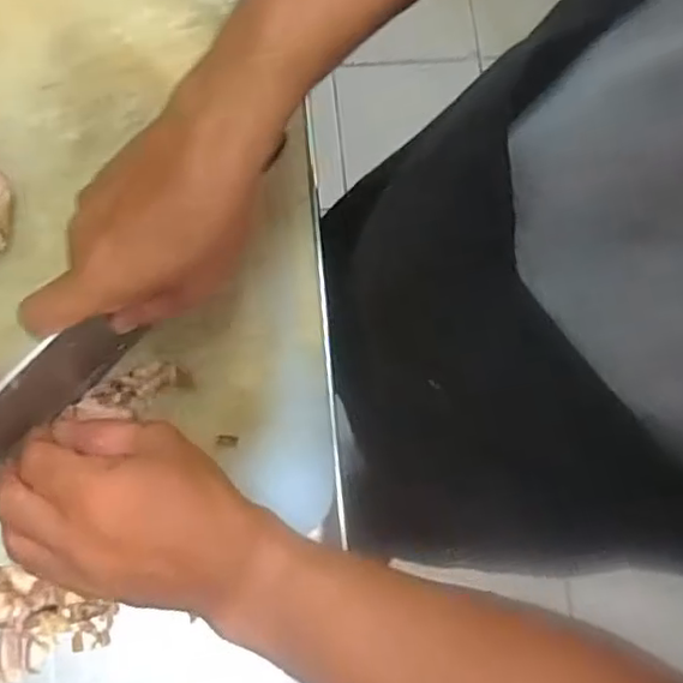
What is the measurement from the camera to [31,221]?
43.3 centimetres

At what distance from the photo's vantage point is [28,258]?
0.432 meters

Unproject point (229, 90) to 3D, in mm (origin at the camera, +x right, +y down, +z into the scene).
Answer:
(-49, -110, 304)

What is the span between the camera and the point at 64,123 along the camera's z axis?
17.57 inches

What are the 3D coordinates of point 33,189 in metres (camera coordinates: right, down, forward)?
(-0.198, -0.097, 0.437)

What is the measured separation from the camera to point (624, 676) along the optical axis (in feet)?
1.170

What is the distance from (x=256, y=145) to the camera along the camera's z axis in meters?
0.313

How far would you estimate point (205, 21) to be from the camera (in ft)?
1.525

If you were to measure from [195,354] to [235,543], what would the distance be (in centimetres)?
11.5

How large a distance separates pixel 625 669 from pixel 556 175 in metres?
0.223

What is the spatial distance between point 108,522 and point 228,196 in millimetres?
165

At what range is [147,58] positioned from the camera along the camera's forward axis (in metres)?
0.460

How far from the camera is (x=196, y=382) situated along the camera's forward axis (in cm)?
42.8

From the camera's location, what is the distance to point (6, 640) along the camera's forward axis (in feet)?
1.470

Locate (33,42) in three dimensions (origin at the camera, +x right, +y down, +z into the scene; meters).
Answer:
(-0.208, -0.200, 0.448)

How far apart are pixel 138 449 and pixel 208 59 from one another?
0.195 meters

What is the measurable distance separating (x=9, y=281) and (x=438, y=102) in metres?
0.670

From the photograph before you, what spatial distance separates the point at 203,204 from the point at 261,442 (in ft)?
0.559
